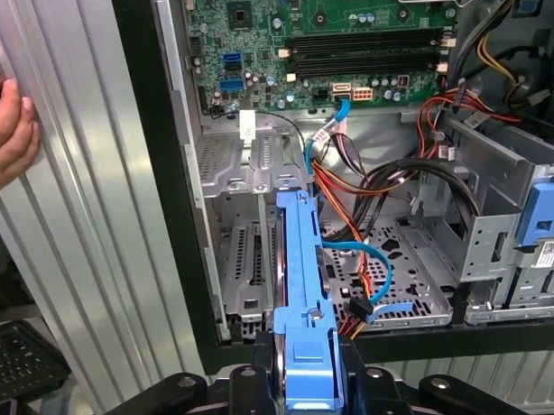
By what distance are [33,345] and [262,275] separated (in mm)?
553

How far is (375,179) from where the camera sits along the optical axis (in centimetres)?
35.5

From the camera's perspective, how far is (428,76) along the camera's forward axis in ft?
1.14

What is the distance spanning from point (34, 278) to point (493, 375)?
2.398 feet

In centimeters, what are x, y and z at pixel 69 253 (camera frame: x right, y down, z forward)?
(-26.6, 5.9, 45.7)

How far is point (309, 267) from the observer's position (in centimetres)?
17.9

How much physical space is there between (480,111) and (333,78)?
139mm

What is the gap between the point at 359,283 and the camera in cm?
35.2

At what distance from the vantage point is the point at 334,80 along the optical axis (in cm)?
34.5

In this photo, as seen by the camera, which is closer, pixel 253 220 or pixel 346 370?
pixel 346 370

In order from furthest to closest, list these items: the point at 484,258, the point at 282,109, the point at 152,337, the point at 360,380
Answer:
the point at 152,337, the point at 282,109, the point at 484,258, the point at 360,380

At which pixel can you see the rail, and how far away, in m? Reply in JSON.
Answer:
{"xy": [308, 277], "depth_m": 0.173}

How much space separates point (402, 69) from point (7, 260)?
1291 millimetres

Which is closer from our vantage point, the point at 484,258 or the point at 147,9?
the point at 147,9

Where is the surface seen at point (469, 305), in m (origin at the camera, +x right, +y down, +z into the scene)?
(0.165, 0.084, 0.302)

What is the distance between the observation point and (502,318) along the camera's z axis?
0.29 m

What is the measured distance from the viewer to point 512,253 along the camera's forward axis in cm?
27.3

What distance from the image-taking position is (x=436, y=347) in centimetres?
30.1
